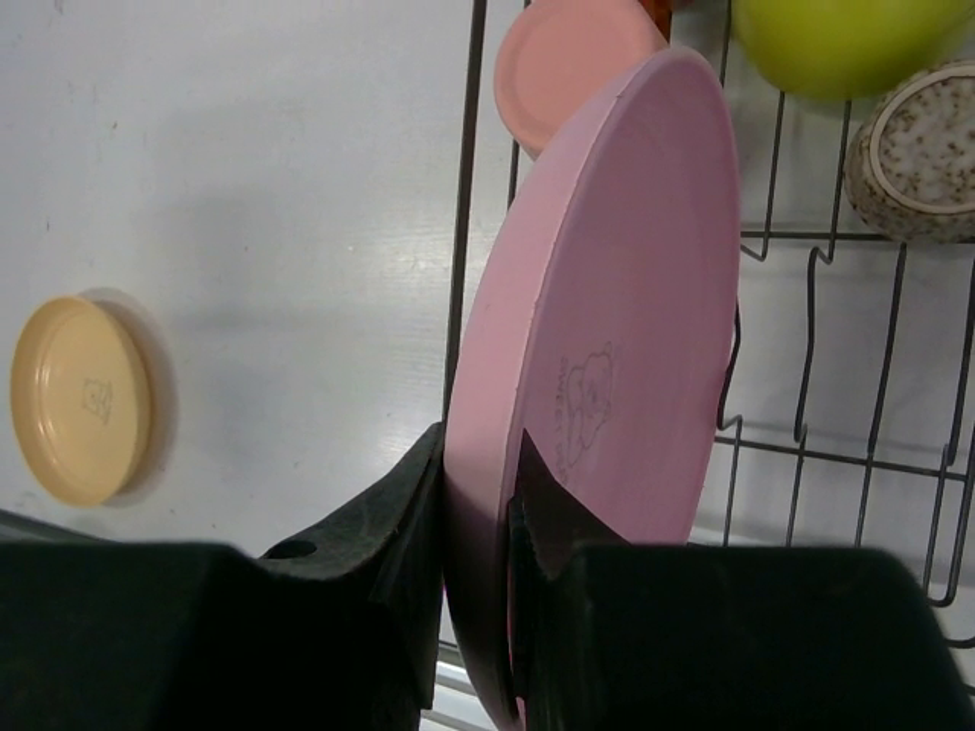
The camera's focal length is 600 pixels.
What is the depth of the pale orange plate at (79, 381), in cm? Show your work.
True size ≈ 19.5 cm
Edges: (81, 299), (81, 504)
Size in pixels = 504 - 299 = 205 px
Depth = focal length × true size / size in pixels = 600 × 19.5 / 205 = 57.1 cm
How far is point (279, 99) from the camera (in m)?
0.463
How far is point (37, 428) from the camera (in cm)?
59.6
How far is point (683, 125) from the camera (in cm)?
18.3
